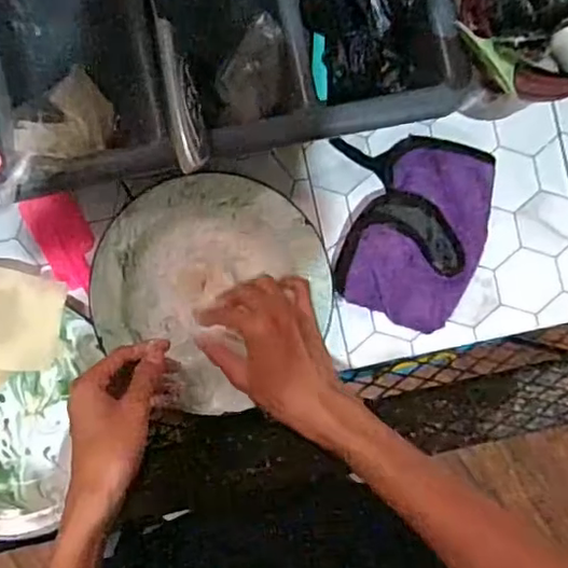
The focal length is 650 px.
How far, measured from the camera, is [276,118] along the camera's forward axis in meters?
0.548

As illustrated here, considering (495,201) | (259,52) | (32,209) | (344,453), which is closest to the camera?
(344,453)

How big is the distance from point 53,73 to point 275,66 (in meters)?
0.215

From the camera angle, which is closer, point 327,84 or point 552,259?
point 327,84

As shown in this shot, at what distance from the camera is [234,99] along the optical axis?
538 millimetres

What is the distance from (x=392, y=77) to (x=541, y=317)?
0.277 meters

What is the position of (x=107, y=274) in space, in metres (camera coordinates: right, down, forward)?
(-0.161, -0.009, 0.570)

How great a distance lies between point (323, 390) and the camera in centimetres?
50.6

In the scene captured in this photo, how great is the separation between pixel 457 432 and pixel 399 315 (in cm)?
13.7

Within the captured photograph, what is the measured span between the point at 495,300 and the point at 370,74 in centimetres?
24.9

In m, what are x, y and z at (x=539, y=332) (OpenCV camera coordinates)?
(0.246, 0.048, 0.667)

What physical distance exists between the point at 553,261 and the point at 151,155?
15.93 inches

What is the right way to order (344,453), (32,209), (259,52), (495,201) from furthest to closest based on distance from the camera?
(495,201) > (32,209) > (259,52) > (344,453)

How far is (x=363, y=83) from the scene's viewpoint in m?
0.588

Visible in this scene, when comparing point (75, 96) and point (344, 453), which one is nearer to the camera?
point (344, 453)

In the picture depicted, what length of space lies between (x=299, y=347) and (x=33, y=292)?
0.244 metres

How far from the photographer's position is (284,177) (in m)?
0.632

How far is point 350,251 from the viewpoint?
0.608 meters

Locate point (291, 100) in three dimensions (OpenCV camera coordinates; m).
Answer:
(0.004, -0.152, 0.546)

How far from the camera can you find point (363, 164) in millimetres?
640

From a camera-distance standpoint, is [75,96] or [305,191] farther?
[305,191]

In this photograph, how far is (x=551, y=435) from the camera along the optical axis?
66.5cm

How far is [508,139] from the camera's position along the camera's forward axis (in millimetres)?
663
